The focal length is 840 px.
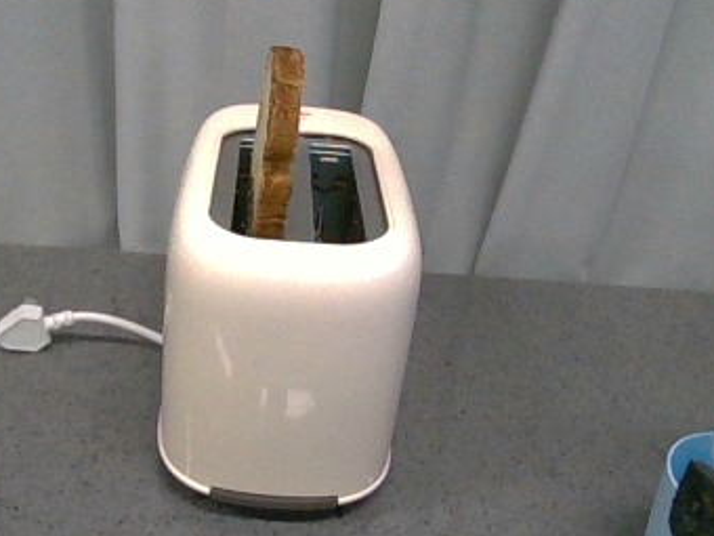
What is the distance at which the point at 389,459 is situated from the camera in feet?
1.603

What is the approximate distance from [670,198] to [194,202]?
0.445m

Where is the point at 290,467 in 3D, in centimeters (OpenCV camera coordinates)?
(-3.5, 10.6, 44.0)

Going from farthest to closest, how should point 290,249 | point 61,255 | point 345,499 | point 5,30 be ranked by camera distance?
point 61,255
point 5,30
point 345,499
point 290,249

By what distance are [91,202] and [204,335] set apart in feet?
1.129

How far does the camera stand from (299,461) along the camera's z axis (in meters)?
0.440

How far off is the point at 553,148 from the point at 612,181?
0.191 feet

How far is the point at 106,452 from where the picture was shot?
48.9 centimetres

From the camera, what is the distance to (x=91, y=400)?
1.735ft

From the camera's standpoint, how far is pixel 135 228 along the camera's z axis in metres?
0.707

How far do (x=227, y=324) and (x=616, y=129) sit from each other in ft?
1.309

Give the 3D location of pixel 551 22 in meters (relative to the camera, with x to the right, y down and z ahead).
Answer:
(0.137, -0.176, 0.644)

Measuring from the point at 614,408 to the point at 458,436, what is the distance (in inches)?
4.86

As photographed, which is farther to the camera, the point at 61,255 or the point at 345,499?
the point at 61,255

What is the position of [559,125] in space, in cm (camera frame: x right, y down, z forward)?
(15.0, -10.6, 67.0)

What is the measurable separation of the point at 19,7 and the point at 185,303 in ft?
1.120

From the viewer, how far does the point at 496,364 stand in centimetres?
63.2

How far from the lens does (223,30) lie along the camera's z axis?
63.1 cm

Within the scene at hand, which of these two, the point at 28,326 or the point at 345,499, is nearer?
the point at 345,499

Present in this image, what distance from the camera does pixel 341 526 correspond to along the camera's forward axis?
466 millimetres

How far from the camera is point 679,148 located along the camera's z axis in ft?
2.295

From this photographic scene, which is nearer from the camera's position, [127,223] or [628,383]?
[628,383]

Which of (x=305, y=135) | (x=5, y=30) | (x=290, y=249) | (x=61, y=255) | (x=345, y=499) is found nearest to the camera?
(x=290, y=249)
